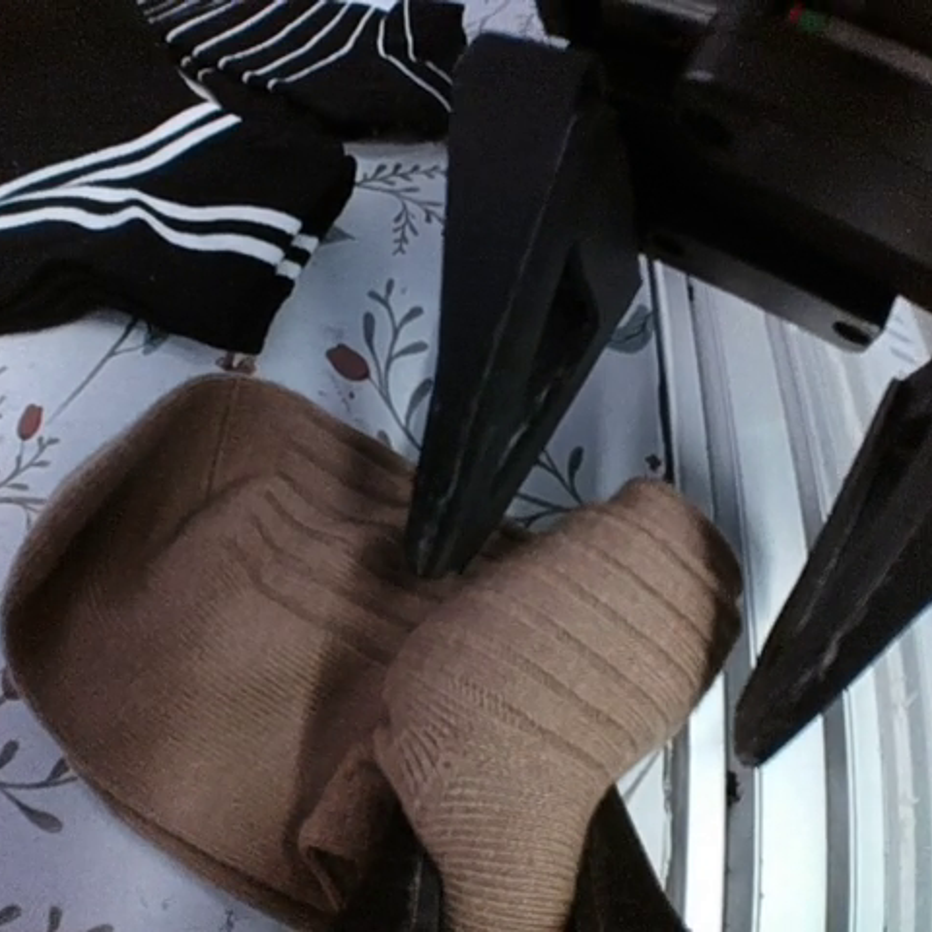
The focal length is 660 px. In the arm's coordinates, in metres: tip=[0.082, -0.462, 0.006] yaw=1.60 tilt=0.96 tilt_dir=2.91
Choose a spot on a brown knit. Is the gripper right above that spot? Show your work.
Brown knit: pixel (214, 602)
Where the gripper would land: (477, 789)
Offset right in the image: about -0.048 m
Offset up in the image: about 0.028 m
Image right, in the arm's axes = (cos(yaw), sin(yaw)) = (cos(1.60), sin(1.60)) = (-0.029, 1.000)
Image up, in the arm's axes = (-sin(yaw), cos(yaw)) = (-1.000, -0.029)
Move = offset right * image right + offset up * image up = -0.048 * (-0.029, 1.000) + 0.028 * (-1.000, -0.029) = (-0.027, -0.049) m
New position = tip + move = (0.082, -0.462) + (-0.027, -0.049) = (0.055, -0.511) m
Length of the move = sqrt((-0.027)^2 + (-0.049)^2) = 0.056 m
Lined up (within 0.02 m)? 0.056 >= 0.02, so no
